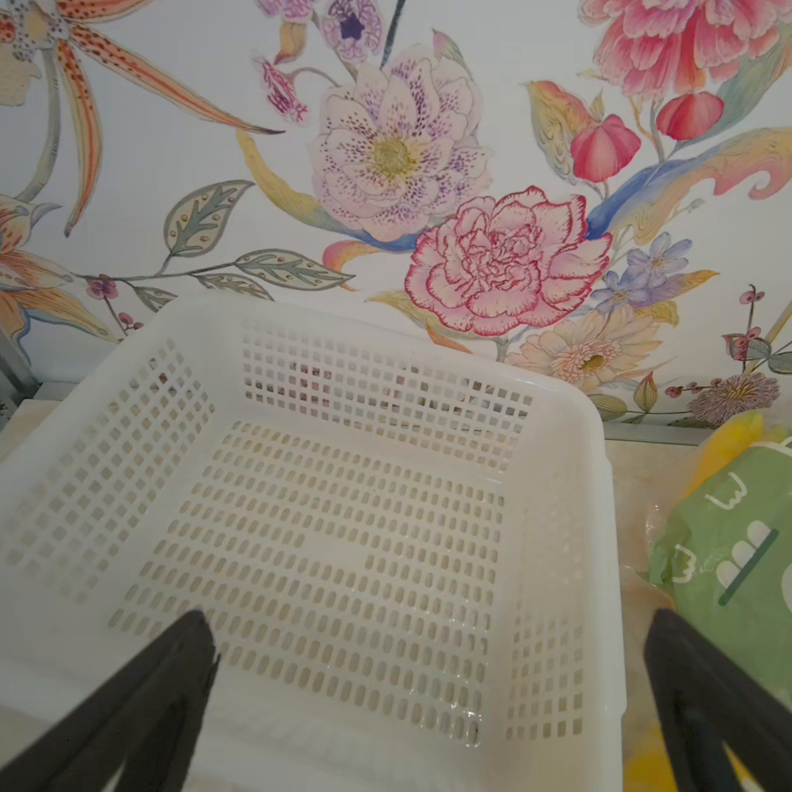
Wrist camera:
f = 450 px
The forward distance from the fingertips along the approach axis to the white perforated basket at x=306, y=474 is 0.245 metres.
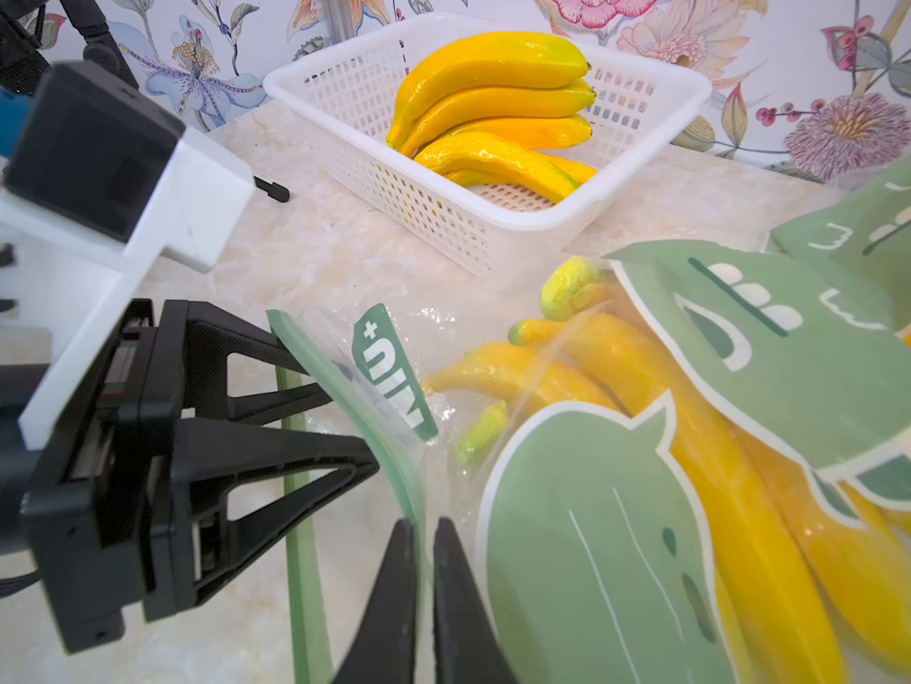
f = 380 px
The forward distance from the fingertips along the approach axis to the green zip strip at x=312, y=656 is 0.043 metres.
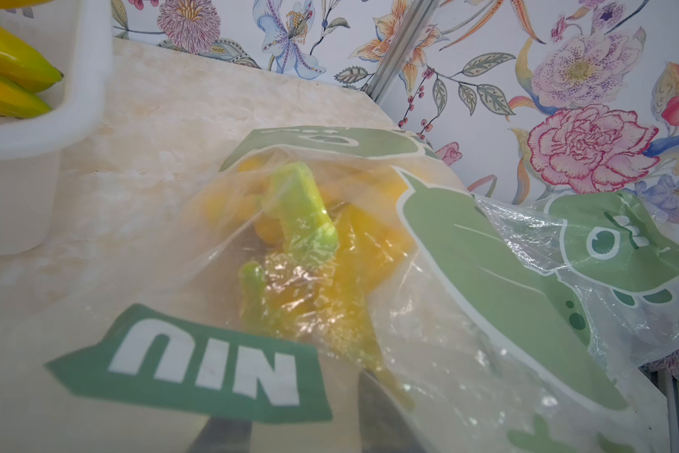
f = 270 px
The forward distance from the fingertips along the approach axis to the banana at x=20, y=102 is 0.144 metres.
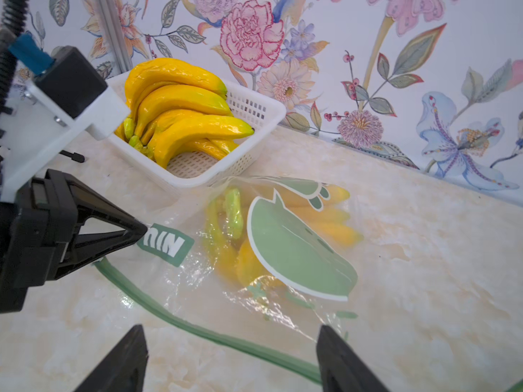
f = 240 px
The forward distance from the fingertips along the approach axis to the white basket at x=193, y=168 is 0.390 metres.
